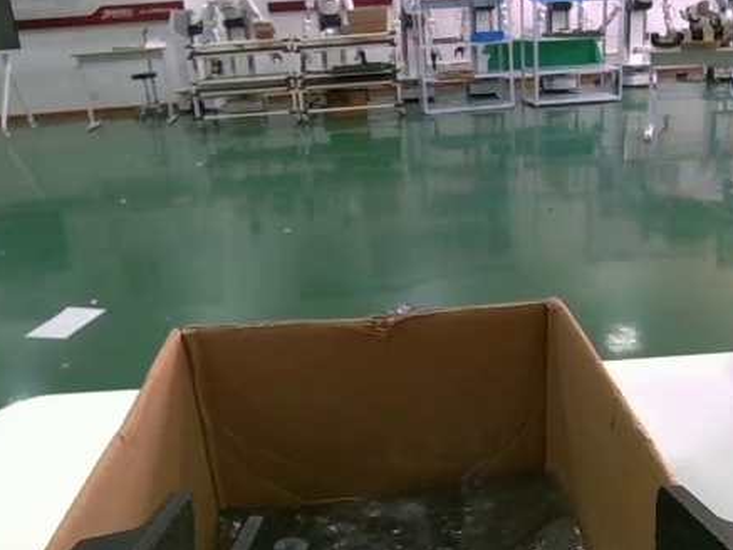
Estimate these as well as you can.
> What's farther from the viewpoint: point (223,389) or point (718,279)?
Point (718,279)
> How far apart are the box at (376,394) and point (223,389) in real space, point to point?
About 0.10 metres
> If I drew a straight line from point (173,76) to point (718,279), how long would it be?
About 5.78 metres
> I need to know if point (173,76) is closer than 10 metres to the camera. Reply YES or NO.
YES
